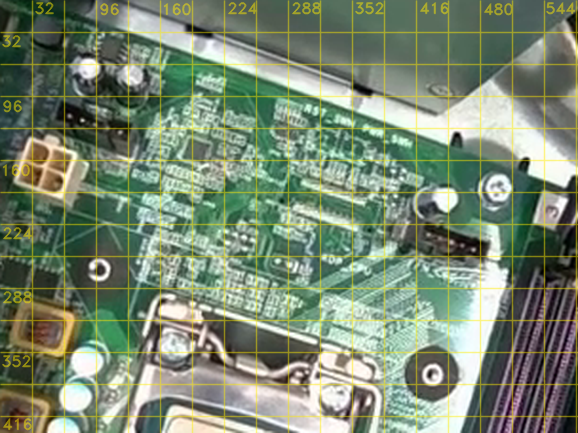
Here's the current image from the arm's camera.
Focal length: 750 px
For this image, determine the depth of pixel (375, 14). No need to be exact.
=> Approximately 14 cm.
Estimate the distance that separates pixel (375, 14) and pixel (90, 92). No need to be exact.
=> Approximately 6 cm.
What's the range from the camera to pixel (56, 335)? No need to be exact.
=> Approximately 15 cm.
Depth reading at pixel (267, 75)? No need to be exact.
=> Approximately 17 cm.
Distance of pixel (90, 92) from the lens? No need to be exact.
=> Approximately 16 cm.
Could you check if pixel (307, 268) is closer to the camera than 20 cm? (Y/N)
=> Y.
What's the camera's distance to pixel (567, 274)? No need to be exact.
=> Approximately 16 cm.
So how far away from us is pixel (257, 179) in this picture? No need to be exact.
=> Approximately 16 cm.
